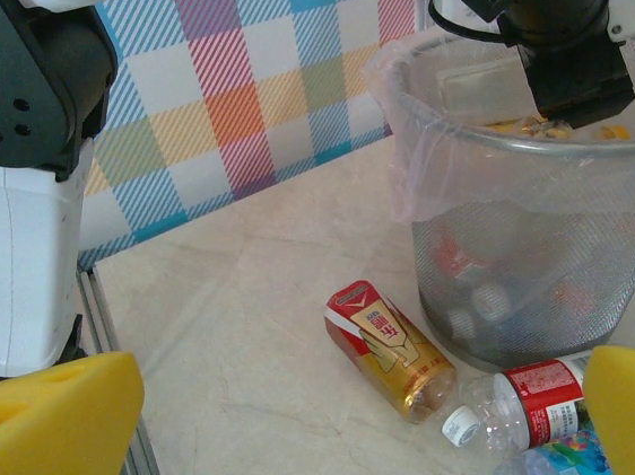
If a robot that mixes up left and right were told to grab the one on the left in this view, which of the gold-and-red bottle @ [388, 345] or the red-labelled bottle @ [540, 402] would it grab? the red-labelled bottle
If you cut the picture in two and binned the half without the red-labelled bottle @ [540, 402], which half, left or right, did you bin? left
